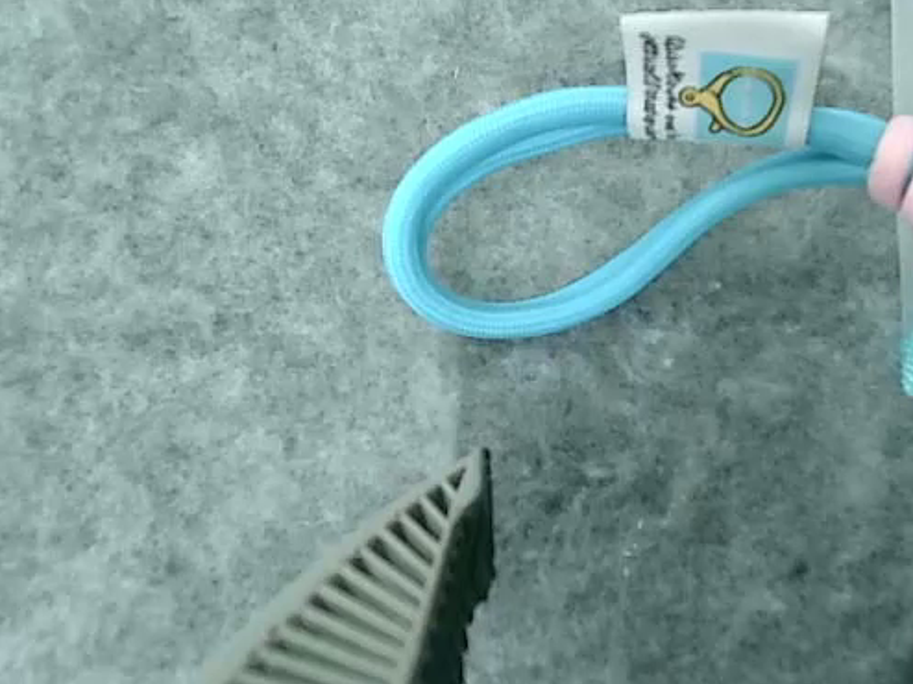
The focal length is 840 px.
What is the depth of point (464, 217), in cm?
14.2
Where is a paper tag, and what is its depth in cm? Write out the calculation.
Pixel: (727, 78)
Endpoints: (627, 79), (817, 79)
Apparent span = 817 - 627 = 190 px
Physical span ≈ 2.6 cm
Distance = focal length · physical span / apparent span = 840 · 2.6 / 190 = 11.5 cm
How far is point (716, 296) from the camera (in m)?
0.140
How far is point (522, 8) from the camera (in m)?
0.148
